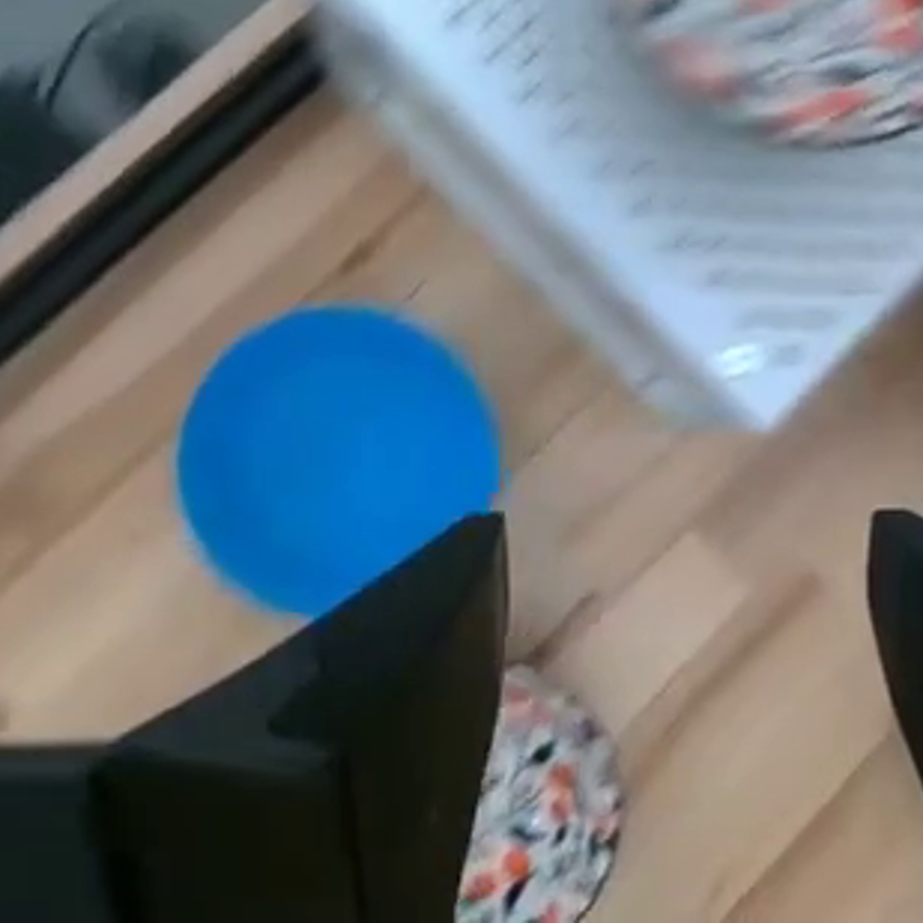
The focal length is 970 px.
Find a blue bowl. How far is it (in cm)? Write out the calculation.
Pixel: (339, 449)
Edge pixels: (195, 532), (458, 362)
Span in pixels = √((458 − 195)² + (532 − 362)²) = 313 px
Physical span ≈ 11.9 cm
Depth = focal length × physical span ÷ span in pixels = 970 × 11.9 ÷ 313 = 36.9 cm
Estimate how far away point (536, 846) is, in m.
0.400
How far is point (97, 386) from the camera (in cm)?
40.3
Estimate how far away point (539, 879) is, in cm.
38.9
